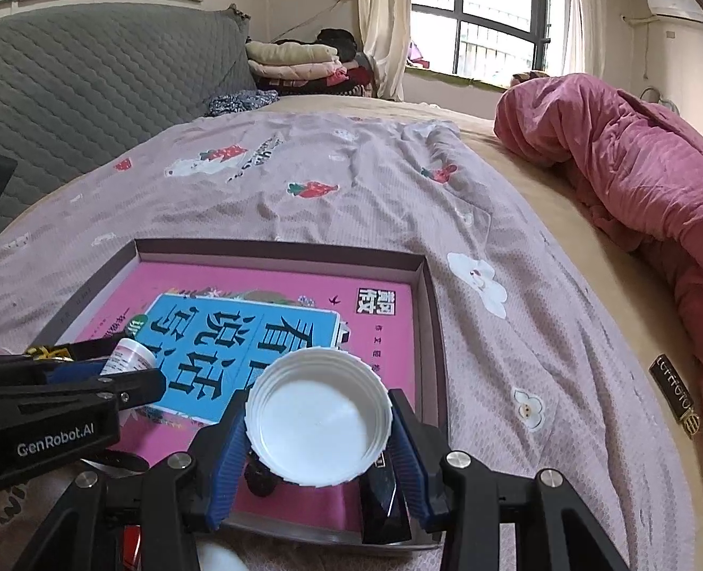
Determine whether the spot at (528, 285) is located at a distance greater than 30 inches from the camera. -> Nope.
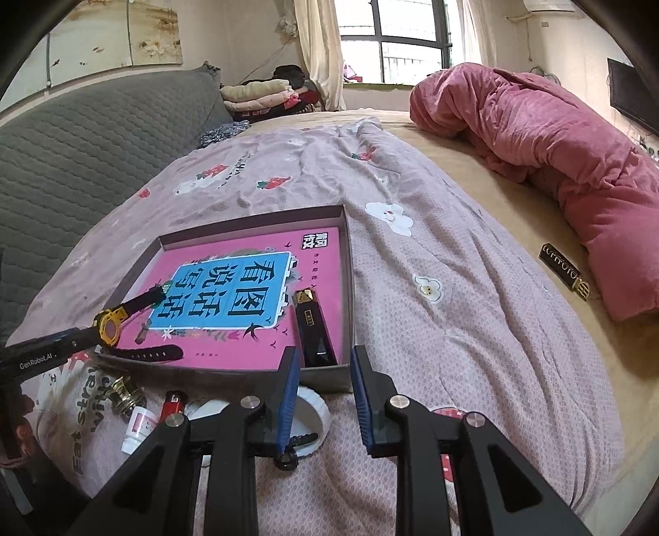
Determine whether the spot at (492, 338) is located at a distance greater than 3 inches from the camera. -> Yep.
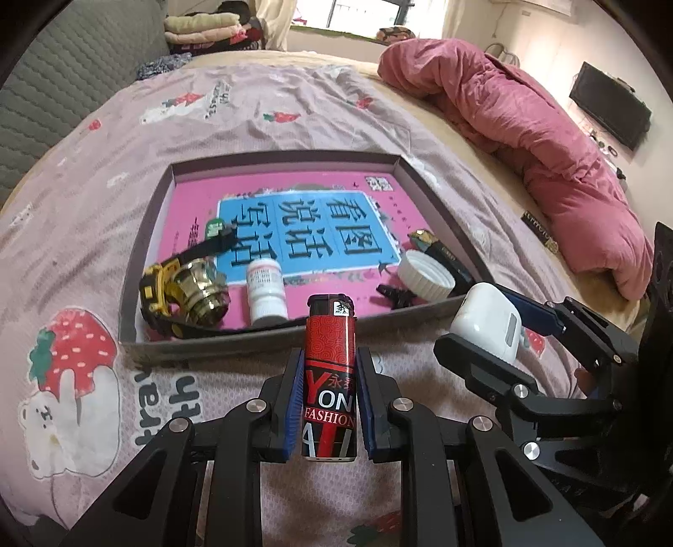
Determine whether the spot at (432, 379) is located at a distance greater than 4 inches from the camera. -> Yep.
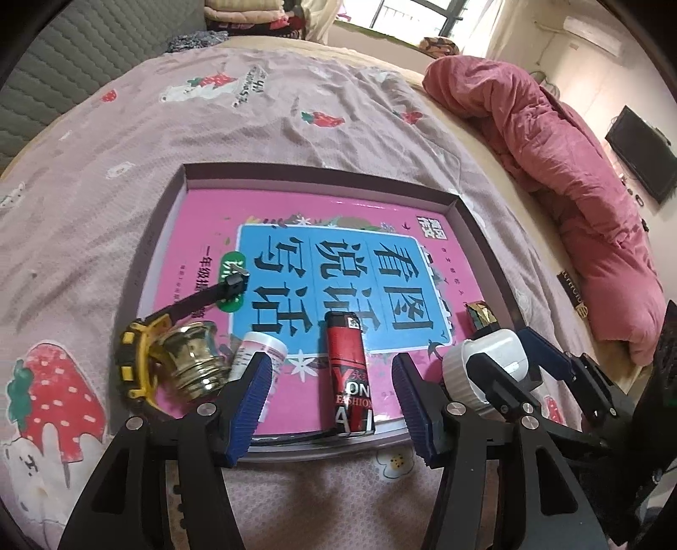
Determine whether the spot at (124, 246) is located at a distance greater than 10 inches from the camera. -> Nope.
